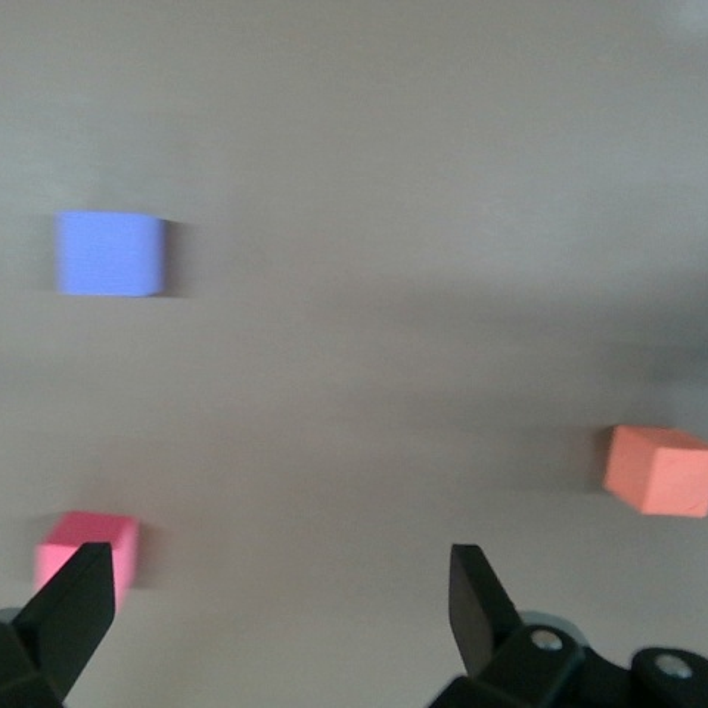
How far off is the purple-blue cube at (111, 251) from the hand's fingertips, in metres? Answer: 0.322m
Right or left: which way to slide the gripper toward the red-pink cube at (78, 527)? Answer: left
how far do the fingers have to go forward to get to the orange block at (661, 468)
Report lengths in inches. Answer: 12.4in
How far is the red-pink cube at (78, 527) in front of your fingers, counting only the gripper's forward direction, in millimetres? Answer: 322mm
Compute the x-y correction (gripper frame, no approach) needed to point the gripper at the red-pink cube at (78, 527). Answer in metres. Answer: left: 0.198m, down: 0.112m
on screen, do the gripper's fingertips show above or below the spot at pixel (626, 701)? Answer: above
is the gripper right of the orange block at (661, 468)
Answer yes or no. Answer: no
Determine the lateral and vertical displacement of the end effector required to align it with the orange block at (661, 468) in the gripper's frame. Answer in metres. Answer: right: 0.302m, down: 0.057m
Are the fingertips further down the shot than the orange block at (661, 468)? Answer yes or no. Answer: yes
